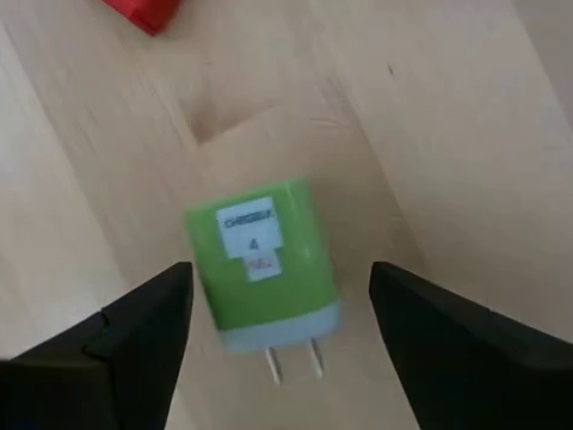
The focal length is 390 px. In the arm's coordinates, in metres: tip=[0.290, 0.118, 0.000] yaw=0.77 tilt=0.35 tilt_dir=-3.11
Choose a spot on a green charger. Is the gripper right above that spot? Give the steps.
Green charger: at (262, 265)
Spot straight below the gripper: (288, 277)
Error right in the picture ~ -0.005 m
Error up in the picture ~ 0.006 m
Picture right, in the arm's axes = (cos(yaw), sin(yaw)) = (cos(0.77), sin(0.77)) = (0.718, 0.696)
Picture up, in the arm's axes = (-sin(yaw), cos(yaw)) = (-0.696, 0.718)
Move = error right * picture right + error up * picture up = -0.005 * (0.718, 0.696) + 0.006 * (-0.696, 0.718) = (-0.008, 0.001) m
Target = tip + move = (0.290, 0.118) + (-0.008, 0.001) = (0.282, 0.119) m
Length of the move = sqrt((-0.008)**2 + 0.001**2) = 0.008 m
Lined up (within 0.02 m)? 0.008 < 0.02, so yes
